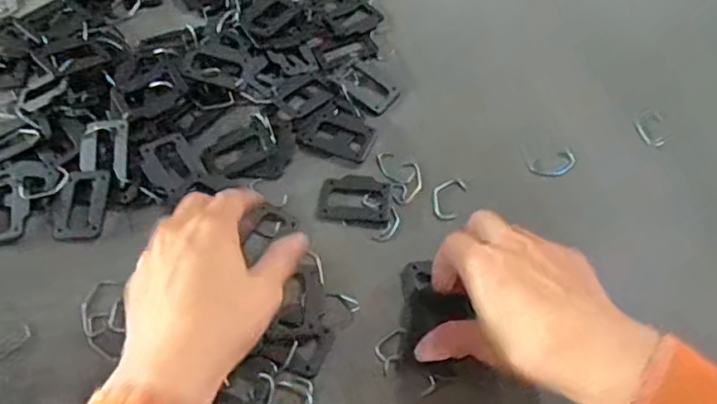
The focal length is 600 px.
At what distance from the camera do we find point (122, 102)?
0.461 meters

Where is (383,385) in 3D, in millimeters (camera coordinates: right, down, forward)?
(15, 110, 358)

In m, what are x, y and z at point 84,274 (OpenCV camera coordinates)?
(-0.183, 0.048, 0.400)

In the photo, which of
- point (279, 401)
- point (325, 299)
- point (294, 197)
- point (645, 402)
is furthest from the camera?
point (294, 197)

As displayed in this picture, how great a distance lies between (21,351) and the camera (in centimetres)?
37.4

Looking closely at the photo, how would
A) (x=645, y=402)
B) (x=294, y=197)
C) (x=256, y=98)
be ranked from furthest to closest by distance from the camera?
(x=256, y=98) > (x=294, y=197) > (x=645, y=402)

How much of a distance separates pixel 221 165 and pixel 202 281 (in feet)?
0.602

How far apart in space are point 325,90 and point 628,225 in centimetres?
25.5

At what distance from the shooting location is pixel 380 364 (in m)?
0.364

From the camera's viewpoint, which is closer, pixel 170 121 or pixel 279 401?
pixel 279 401

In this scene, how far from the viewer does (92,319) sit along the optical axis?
0.383m

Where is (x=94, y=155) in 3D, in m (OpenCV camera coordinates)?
(-0.195, -0.035, 0.442)

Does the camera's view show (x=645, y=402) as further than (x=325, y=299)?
No

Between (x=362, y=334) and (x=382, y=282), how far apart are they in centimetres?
3.7

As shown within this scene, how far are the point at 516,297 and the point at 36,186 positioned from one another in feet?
1.132

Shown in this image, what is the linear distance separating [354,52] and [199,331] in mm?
317

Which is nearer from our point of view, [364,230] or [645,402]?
[645,402]

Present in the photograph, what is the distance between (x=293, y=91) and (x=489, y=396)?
276 mm

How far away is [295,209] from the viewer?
42.7cm

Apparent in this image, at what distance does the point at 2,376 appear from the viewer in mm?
365

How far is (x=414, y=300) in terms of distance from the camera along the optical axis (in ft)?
1.259

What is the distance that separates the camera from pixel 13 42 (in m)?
0.519

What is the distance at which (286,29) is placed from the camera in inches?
20.29
